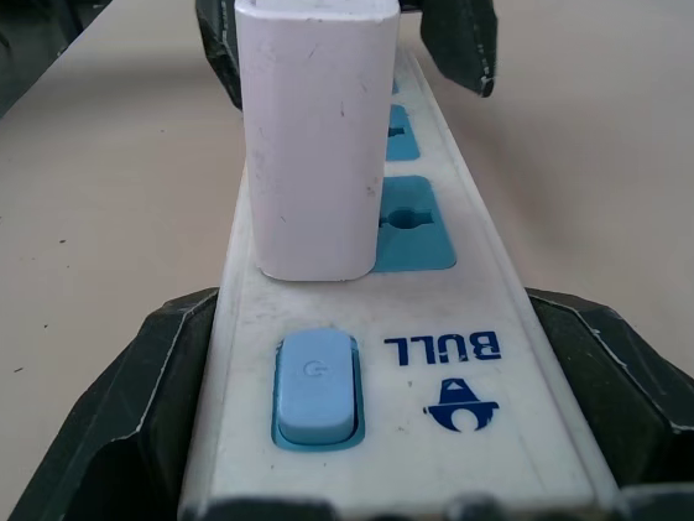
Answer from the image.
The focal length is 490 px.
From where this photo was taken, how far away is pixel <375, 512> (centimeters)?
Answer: Pixel <375, 512> sits 6.1 cm from the camera.
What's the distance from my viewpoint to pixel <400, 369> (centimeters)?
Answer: Pixel <400, 369> sits 7.7 cm from the camera.
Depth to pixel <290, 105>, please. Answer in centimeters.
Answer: The camera sees pixel <290, 105> at a depth of 7.1 cm.
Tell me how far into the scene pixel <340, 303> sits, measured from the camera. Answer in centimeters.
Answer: Pixel <340, 303> lies at roughly 8.7 cm from the camera.
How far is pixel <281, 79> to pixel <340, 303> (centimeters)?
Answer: The distance of pixel <281, 79> from pixel <340, 303> is about 3.9 cm.
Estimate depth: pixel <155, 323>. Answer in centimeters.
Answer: From the look of it, pixel <155, 323> is 7.7 cm from the camera.
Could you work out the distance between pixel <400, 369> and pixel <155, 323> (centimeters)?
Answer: Going straight from pixel <400, 369> to pixel <155, 323> covers 4.0 cm.
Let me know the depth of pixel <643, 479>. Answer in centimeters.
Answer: From the lens, pixel <643, 479> is about 6.5 cm away.
